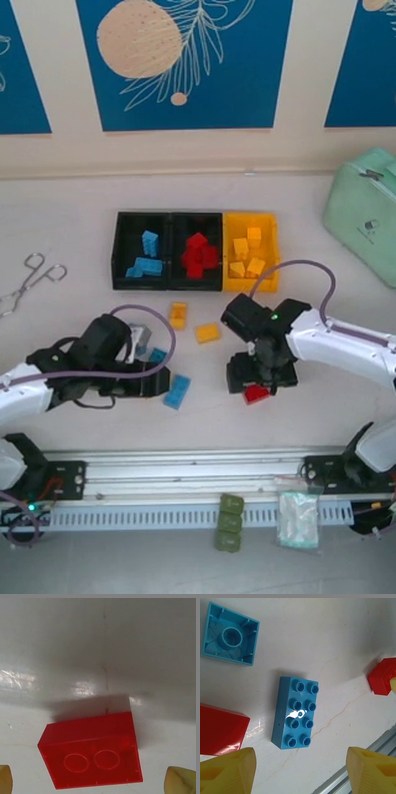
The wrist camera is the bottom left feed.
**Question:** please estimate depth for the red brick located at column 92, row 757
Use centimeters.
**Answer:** roughly 10.5 cm

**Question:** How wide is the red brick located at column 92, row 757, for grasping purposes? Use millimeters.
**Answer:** roughly 48 mm

